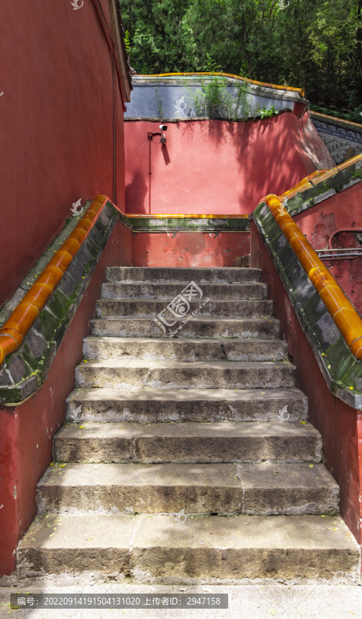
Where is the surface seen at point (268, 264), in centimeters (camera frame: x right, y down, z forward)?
(92, -47, 392)

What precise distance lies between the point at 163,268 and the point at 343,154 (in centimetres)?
931

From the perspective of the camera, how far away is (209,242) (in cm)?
649

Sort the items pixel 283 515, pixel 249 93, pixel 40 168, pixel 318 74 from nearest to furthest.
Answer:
pixel 283 515 → pixel 40 168 → pixel 249 93 → pixel 318 74

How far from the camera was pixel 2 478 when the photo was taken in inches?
77.6

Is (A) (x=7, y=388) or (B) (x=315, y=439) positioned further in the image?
(B) (x=315, y=439)

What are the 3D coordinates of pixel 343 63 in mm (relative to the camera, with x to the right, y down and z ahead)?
(5709, -8649, 13156)

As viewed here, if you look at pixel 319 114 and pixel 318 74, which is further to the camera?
pixel 318 74

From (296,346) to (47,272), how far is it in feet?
6.57

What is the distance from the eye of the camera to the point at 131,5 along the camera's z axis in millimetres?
13305

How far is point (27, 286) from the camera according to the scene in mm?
2672

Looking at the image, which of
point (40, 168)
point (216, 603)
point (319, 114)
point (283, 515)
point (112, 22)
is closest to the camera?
point (216, 603)

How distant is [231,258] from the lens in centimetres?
653

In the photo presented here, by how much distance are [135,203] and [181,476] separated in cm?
753

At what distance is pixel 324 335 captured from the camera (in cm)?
256

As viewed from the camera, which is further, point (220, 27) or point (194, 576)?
point (220, 27)

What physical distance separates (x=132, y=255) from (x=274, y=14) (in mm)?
11118

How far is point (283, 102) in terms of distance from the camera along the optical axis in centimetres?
833

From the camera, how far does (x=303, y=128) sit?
8430mm

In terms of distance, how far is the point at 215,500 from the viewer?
226cm

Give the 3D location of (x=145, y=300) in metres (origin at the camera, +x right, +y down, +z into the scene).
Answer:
(-0.35, -0.08, 3.65)

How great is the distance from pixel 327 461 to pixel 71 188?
10.8 ft

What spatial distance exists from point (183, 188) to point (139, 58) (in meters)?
7.75
